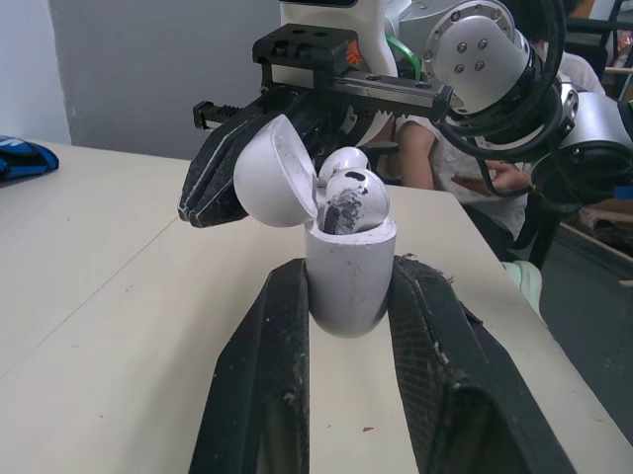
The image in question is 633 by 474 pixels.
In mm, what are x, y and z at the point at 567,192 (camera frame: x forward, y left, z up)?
(268, -177, 31)

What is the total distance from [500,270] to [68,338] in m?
0.362

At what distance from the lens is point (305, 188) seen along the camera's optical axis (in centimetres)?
8.5

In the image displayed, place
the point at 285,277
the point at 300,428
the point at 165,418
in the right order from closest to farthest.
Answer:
the point at 300,428, the point at 285,277, the point at 165,418

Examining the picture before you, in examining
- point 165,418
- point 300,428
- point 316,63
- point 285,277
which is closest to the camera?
point 300,428

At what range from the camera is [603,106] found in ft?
0.833

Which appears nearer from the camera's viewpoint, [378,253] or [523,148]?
[378,253]

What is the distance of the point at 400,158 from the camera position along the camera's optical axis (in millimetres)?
991

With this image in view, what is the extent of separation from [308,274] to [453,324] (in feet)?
0.112

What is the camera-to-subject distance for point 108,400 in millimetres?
213

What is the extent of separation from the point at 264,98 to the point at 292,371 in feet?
0.393

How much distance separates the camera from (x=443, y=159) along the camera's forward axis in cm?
99.9

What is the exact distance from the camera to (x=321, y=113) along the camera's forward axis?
0.151 m

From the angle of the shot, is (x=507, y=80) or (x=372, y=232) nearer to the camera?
(x=372, y=232)

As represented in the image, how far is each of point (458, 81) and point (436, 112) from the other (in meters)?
0.102

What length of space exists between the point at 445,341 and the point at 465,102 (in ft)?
0.688

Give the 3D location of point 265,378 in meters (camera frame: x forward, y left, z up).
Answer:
(0.060, 0.008, -0.022)

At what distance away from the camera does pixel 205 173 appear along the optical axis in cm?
11.1

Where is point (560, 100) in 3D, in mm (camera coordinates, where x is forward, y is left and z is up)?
(242, -156, 86)

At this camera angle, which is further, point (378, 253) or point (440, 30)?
point (440, 30)

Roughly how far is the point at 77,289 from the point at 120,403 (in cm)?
13.4

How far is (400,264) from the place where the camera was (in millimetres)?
88

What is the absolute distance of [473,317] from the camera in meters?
0.072
